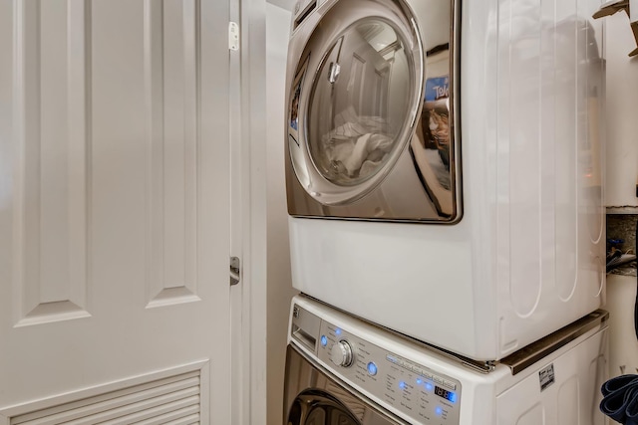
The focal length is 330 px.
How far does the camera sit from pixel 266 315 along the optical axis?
1.45m

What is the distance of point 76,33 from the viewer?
3.26 ft

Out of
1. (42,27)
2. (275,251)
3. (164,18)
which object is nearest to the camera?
(42,27)

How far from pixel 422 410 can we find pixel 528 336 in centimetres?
28

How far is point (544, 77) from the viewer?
74 centimetres

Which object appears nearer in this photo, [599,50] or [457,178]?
[457,178]

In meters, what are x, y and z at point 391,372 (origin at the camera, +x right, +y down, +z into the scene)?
(0.17, 0.37, 0.75)

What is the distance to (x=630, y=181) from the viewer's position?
104 cm

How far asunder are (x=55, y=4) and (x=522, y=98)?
1.29 m

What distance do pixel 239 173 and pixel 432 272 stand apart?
887 mm

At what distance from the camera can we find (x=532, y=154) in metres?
0.71

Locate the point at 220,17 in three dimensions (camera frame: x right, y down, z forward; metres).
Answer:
(-0.38, -0.76, 1.26)

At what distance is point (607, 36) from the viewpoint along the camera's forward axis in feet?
3.51

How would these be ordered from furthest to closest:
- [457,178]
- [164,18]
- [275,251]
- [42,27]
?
[275,251] > [164,18] > [42,27] > [457,178]

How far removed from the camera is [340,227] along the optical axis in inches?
36.4

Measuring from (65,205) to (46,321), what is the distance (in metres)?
0.35

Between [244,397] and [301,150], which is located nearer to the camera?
[301,150]

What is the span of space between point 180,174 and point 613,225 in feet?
4.95

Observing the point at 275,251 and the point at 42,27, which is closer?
the point at 42,27

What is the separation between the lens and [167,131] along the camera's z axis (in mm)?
1154

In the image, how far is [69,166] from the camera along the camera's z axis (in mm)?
986

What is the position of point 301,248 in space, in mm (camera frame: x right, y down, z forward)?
(-59, 122, 1111)

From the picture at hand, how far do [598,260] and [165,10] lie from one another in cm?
162
